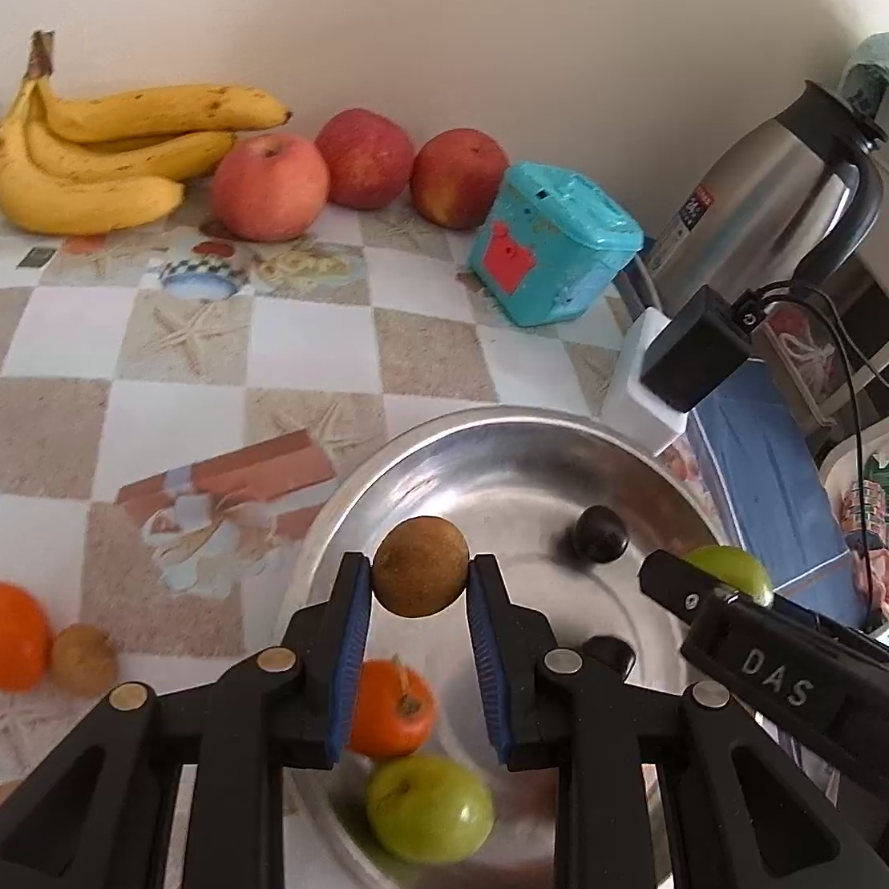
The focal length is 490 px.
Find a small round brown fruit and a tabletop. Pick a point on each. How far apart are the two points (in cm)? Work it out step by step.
Small round brown fruit: pixel (421, 567), depth ≈ 11.0 cm
Tabletop: pixel (68, 338), depth ≈ 20.0 cm
Difference across the image ≈ 19.2 cm
Depth difference = 20.0 - 11.0 = 9.0 cm
Straight-line distance = √(difference across the image² + depth difference²) = √(19.2² + 9.0²) = 21.2 cm
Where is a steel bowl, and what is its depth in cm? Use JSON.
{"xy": [397, 458], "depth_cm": 18.7}
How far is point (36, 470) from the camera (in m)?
0.166
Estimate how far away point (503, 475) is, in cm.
22.8
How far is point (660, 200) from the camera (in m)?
0.439
